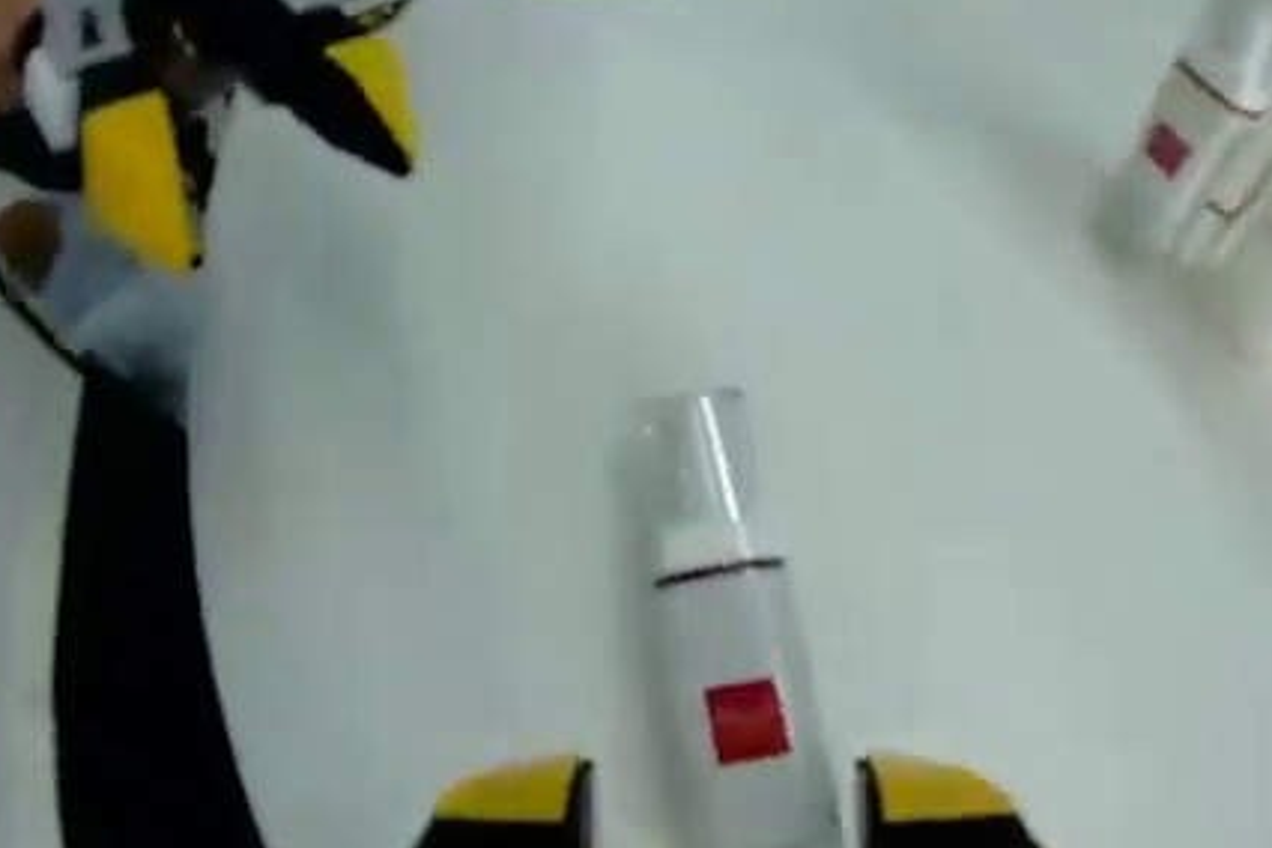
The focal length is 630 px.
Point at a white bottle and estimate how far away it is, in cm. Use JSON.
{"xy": [759, 819], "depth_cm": 10.1}
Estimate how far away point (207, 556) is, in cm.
14.8
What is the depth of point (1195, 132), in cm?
12.5
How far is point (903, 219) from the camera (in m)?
0.187
